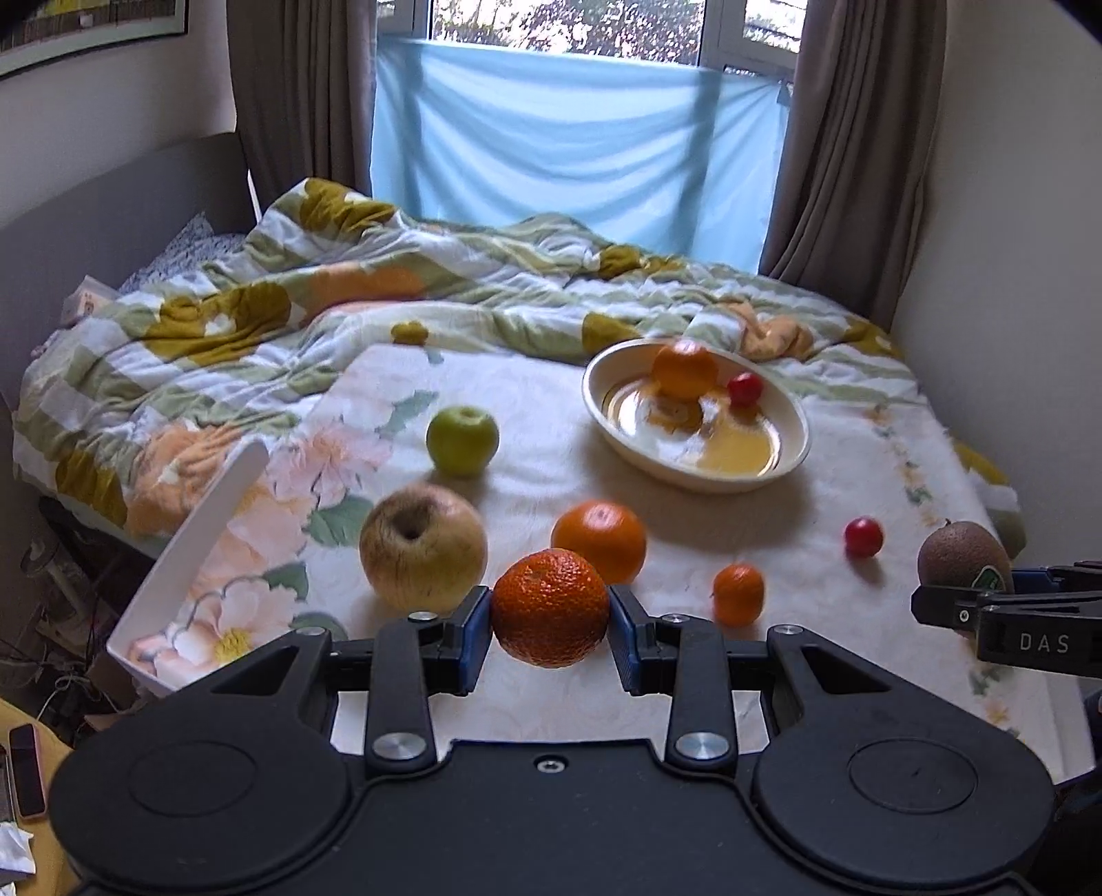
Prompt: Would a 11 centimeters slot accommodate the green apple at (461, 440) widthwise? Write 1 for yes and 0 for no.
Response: 1

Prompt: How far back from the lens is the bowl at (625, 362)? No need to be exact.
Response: Approx. 47 centimeters.

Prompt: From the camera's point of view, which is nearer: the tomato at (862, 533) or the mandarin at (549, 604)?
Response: The mandarin.

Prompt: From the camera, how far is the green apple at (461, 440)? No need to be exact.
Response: Approx. 35 centimeters.

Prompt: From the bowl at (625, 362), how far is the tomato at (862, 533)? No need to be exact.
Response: Approx. 26 centimeters.

